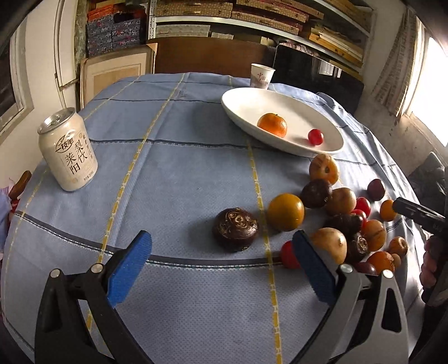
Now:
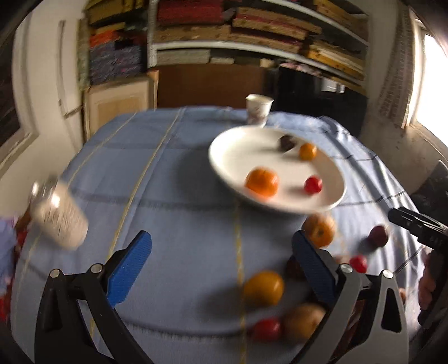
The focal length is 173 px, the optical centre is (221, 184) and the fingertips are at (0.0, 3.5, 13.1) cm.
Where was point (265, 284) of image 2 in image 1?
[290, 200]
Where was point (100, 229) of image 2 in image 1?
[111, 166]
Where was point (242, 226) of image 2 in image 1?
[256, 162]
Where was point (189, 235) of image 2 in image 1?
[206, 167]
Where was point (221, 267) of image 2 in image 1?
[240, 194]
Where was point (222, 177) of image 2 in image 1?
[236, 119]
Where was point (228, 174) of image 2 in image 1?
[241, 117]
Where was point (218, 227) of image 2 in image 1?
[234, 161]
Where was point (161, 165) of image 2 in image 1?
[173, 113]
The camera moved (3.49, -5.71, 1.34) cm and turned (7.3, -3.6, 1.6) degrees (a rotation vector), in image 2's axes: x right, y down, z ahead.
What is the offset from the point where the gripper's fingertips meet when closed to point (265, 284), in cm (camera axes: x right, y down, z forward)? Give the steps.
In image 1: (290, 200)
Lens distortion: too large to triangulate
Depth by eye ≈ 13.3 cm
Right of the camera ≈ 4.0 cm
Down from the camera ≈ 9.0 cm
From the fingertips = (right, down, depth) - fingertips = (4.0, 9.0, 13.3) - (0.0, 3.5, 13.1) = (4.0, 5.5, 0.2) cm
Would closing now pinch that exact spot? no
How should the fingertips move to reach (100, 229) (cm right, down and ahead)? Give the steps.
In image 1: (111, 166)
Lens distortion: too large to triangulate
Depth by eye ≈ 19.0 cm
Right of the camera ≈ -16.8 cm
Down from the camera ≈ 6.2 cm
From the fingertips = (right, down, depth) - fingertips = (-16.8, 6.2, 19.0) - (0.0, 3.5, 13.1) = (-16.8, 2.7, 5.9) cm
Would closing now pinch that exact spot? no
